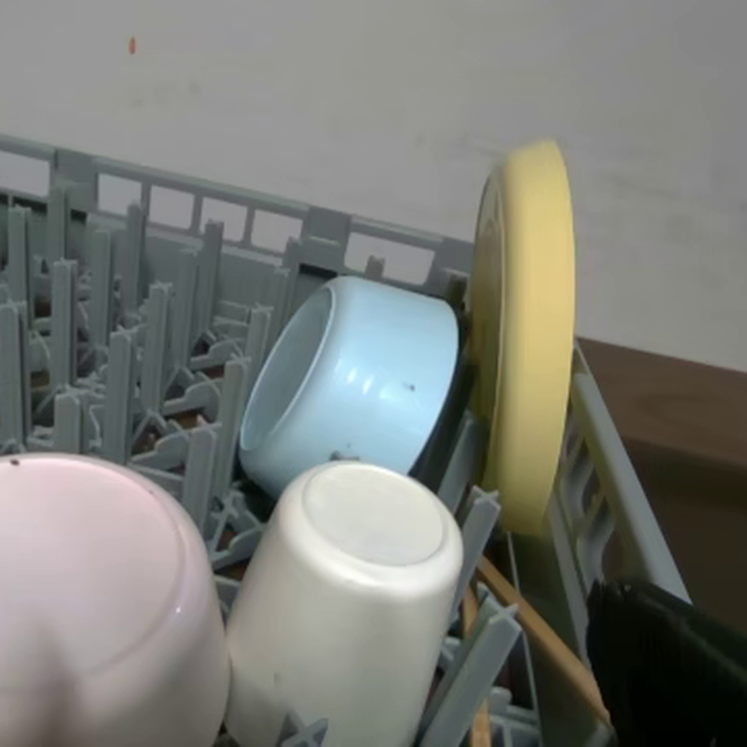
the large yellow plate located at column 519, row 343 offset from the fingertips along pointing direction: 15.2 cm
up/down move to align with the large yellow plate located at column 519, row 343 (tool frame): down: 2.4 cm
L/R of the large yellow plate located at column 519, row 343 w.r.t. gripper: right
